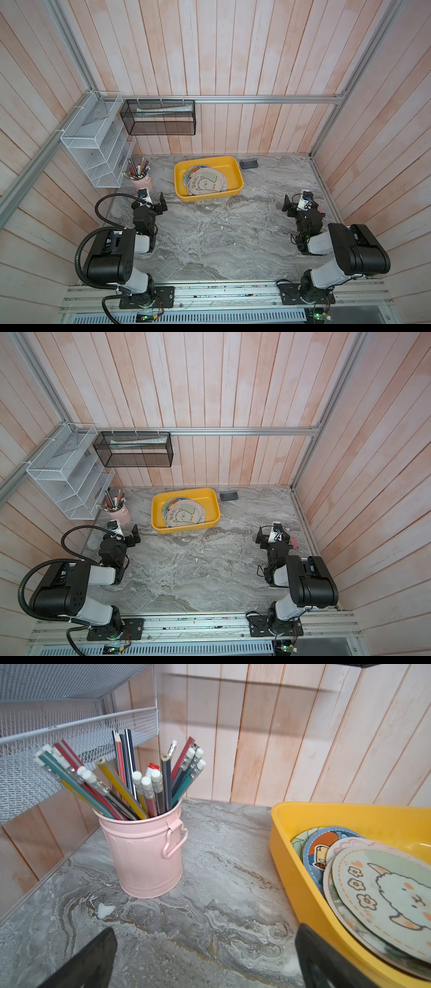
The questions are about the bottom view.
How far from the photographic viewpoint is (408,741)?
389 mm

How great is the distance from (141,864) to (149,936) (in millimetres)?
75

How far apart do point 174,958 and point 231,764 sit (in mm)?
378

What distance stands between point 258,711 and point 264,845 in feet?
0.859

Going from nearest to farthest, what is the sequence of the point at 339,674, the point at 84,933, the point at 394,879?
the point at 84,933
the point at 394,879
the point at 339,674

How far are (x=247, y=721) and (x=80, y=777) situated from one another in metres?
0.360

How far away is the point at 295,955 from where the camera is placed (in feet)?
0.637

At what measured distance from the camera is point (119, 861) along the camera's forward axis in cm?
20.0

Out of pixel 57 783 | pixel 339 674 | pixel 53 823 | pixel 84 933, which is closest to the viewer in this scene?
pixel 57 783

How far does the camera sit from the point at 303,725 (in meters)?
0.392

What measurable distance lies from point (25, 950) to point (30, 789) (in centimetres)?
16.0

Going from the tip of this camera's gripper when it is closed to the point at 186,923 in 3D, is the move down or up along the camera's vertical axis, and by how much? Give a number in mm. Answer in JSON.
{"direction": "down", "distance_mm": 56}

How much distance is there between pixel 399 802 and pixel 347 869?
0.337 meters

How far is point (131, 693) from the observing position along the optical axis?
386mm

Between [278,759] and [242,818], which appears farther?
[278,759]

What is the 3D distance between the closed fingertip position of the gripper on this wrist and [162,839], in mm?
117

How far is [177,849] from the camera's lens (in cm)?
22.3

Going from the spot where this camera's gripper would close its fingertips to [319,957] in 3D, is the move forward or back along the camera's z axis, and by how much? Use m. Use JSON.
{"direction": "back", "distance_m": 0.019}

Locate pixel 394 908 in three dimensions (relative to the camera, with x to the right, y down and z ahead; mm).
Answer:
(207, 89, 218)

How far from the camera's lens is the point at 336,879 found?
0.251 meters

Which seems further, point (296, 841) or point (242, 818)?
point (242, 818)

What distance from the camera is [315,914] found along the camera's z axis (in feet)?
0.567

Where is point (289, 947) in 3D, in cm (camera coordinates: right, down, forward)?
(8.0, 12.5, 20.0)

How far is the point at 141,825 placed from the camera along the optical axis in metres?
0.168

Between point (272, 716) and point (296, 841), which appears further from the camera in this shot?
point (272, 716)

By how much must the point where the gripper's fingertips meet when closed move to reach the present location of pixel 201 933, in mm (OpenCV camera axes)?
(-12, 63, 110)

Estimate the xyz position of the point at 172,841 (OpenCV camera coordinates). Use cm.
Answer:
(-4.9, 1.7, 20.5)
